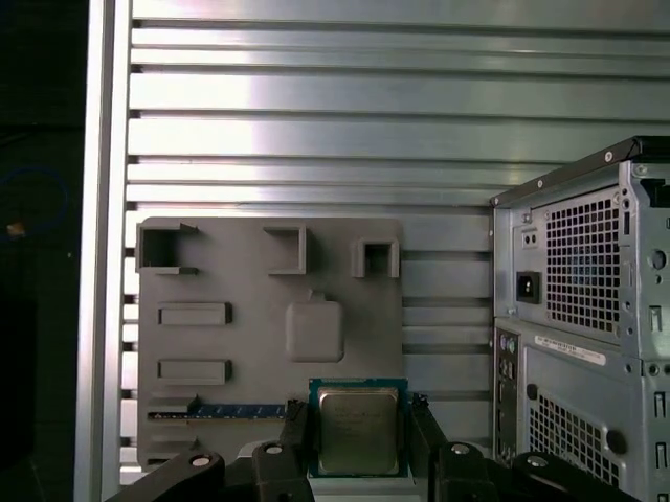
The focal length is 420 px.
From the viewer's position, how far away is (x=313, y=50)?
35.8 cm

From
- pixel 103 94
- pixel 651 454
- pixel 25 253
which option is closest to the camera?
pixel 651 454

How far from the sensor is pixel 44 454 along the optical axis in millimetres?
1152

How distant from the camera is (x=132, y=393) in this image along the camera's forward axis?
345mm

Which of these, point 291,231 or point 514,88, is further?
point 514,88

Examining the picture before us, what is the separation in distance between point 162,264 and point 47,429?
1167 millimetres

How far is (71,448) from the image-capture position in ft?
3.78

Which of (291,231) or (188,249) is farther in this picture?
(188,249)

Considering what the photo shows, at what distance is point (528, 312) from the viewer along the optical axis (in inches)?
12.39

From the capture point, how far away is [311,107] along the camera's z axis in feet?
1.17

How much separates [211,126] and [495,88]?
0.816 ft

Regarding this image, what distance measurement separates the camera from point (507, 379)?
0.32 meters

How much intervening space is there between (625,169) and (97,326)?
384mm

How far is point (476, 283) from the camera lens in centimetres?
35.4

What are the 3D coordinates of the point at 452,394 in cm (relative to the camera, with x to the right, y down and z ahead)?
(9.9, 11.8, 35.0)

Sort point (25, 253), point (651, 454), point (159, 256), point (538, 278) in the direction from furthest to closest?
point (25, 253) > point (159, 256) > point (538, 278) > point (651, 454)

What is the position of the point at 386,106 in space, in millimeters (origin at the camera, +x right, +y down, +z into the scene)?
(44, -130, 357)

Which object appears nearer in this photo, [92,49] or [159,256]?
[159,256]

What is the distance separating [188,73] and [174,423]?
11.35 inches

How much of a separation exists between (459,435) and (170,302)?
0.27m

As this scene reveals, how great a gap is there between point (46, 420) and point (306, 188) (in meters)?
1.24

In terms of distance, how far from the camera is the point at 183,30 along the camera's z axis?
0.36 metres

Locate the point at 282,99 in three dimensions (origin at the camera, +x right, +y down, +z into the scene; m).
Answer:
(-0.046, -0.135, 0.356)
